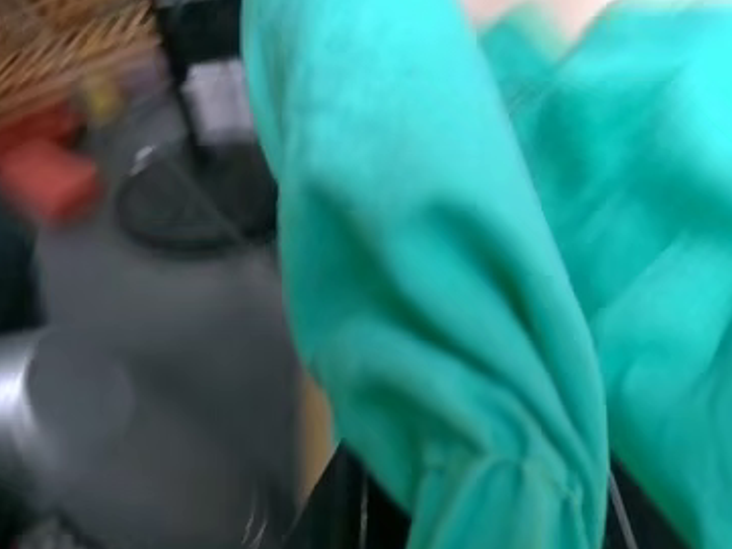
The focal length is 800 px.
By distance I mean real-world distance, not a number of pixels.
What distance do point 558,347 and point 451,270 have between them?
11mm

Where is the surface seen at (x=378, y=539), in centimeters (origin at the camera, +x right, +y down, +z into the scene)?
(0.1, 2.2, 6.5)

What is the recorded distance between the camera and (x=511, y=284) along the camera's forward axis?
0.07m

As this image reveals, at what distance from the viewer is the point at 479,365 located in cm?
6.7

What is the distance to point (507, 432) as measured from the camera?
64mm

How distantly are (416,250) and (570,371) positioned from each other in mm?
17

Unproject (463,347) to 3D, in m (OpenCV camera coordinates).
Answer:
(0.008, 0.006, 0.067)

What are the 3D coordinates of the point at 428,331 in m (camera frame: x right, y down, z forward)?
(0.006, 0.005, 0.069)

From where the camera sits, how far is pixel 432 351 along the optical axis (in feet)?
0.22

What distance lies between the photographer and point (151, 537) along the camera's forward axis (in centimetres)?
44.5

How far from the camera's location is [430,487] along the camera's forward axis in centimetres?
6.4

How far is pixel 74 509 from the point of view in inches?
16.26

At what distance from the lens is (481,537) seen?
61mm

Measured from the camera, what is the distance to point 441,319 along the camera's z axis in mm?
68
